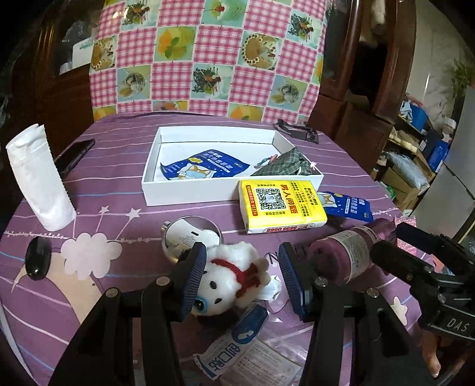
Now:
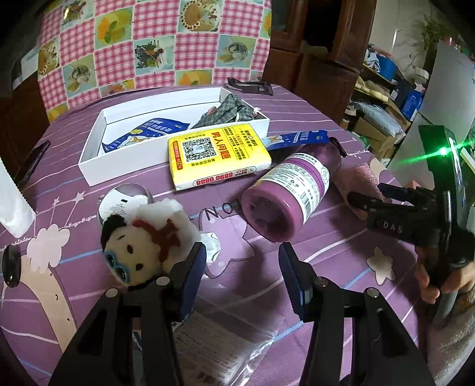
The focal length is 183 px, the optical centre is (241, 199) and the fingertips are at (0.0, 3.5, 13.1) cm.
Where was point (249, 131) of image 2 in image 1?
[311, 189]
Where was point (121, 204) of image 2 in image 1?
[192, 237]
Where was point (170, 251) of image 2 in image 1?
[248, 289]
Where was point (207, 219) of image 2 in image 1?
[271, 262]
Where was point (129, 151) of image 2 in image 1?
[198, 184]
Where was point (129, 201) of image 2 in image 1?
[200, 235]
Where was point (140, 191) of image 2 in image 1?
[210, 227]
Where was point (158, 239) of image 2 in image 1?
[241, 279]
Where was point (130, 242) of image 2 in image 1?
[213, 279]
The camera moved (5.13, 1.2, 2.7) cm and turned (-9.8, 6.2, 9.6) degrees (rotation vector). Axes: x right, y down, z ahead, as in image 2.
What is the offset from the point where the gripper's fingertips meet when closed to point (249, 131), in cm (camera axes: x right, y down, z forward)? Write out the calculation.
Match in image 1: (311, 189)
Lens distortion: too large to triangulate
Estimated depth ≈ 20.2 cm
Right of the camera ≈ 0.9 cm
Down from the camera ≈ -7.9 cm
Offset = (right, down, depth) − fingertips = (0.9, -7.9, 20.2) − (0.0, 3.5, 13.1) = (0.9, -11.4, 7.1) cm
Is that point where the fingertips would close? no
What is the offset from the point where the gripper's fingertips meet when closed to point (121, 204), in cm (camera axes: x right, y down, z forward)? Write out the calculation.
Match in image 1: (192, 237)
Lens distortion: too large to triangulate
Estimated depth ≈ 14.7 cm
Right of the camera ≈ -11.5 cm
Down from the camera ≈ 0.5 cm
Offset = (right, down, depth) − fingertips = (-11.5, 0.5, 14.7) − (0.0, 3.5, 13.1) = (-11.5, -3.0, 1.6) cm
Is that point where the fingertips would close? no
